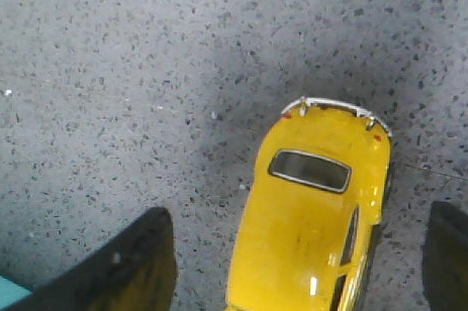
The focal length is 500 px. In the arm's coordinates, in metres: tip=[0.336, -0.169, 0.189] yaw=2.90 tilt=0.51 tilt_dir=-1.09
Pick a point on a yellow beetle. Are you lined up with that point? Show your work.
Yellow beetle: at (308, 234)
Going straight down, the gripper lands at: (332, 235)
Gap right in the picture ≈ -0.007 m
Gap up in the picture ≈ 0.000 m
Picture right, in the arm's axes = (cos(yaw), sin(yaw)) = (cos(2.90), sin(2.90)) = (-0.971, 0.239)
Picture up, in the arm's axes = (-sin(yaw), cos(yaw)) = (-0.239, -0.971)
Move = gap right × picture right + gap up × picture up = -0.007 × (-0.971, 0.239) + 0.000 × (-0.239, -0.971) = (0.007, -0.002) m
Goal = tip + move = (0.336, -0.169) + (0.007, -0.002) = (0.343, -0.171) m
Length of the move = √(0.007² + (-0.002)²) = 0.007 m
Lined up (within 0.02 m)? 0.007 < 0.02, so yes
